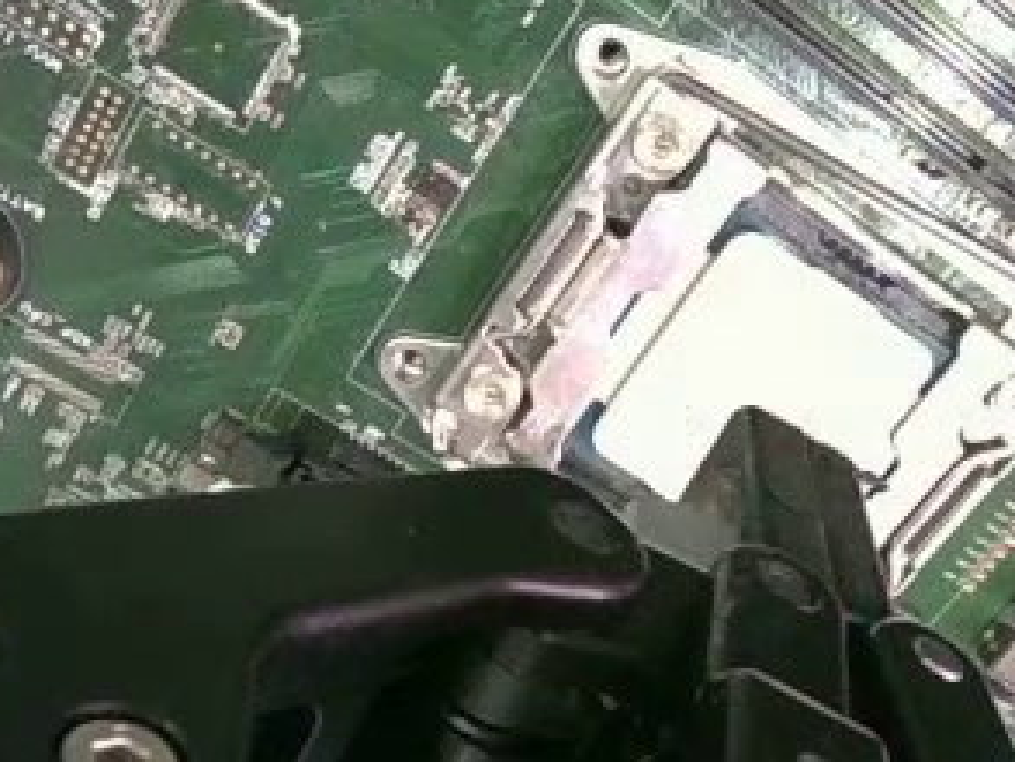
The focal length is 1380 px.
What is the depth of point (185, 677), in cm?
7.8
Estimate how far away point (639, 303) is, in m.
0.208
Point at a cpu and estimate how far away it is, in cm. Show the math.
Location: (756, 348)
Opposite edges: (661, 329), (874, 466)
Size in pixels = sqrt((874 - 661)^2 + (466 - 329)^2) = 253 px
Physical size ≈ 4.2 cm
Distance = focal length * physical size / size in pixels = 1380 * 4.2 / 253 = 22.9 cm
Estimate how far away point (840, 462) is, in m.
0.156
